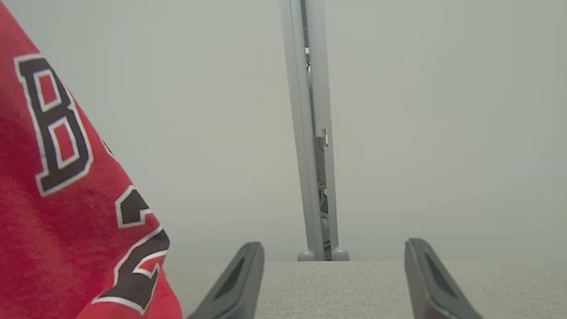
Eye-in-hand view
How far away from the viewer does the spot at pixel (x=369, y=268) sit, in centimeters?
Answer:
The distance between the lens and the spot at pixel (x=369, y=268) is 42.9 centimeters.
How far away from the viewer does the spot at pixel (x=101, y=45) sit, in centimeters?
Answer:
The distance between the lens and the spot at pixel (x=101, y=45) is 74.5 centimeters.
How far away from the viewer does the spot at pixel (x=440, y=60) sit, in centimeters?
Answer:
The distance between the lens and the spot at pixel (x=440, y=60) is 62.9 centimeters.
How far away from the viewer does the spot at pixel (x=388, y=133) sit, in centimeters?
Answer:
The distance between the lens and the spot at pixel (x=388, y=133) is 67.4 centimeters.
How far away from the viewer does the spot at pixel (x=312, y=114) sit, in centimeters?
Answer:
The distance between the lens and the spot at pixel (x=312, y=114) is 70.5 centimeters.
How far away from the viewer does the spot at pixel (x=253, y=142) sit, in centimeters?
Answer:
The distance between the lens and the spot at pixel (x=253, y=142) is 72.7 centimeters.
